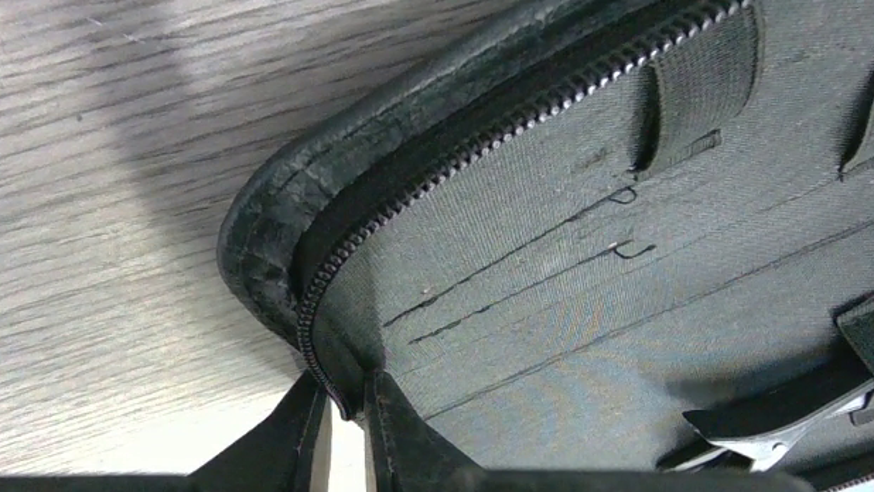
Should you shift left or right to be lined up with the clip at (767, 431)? Right, as far as I can tell.
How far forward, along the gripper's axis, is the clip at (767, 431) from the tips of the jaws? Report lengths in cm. About 1.4 centimeters along the axis.
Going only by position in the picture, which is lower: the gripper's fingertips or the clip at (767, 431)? In the picture, the clip at (767, 431) appears lower than the gripper's fingertips.
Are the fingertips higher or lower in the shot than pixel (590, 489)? In the shot, the fingertips appear higher than pixel (590, 489).
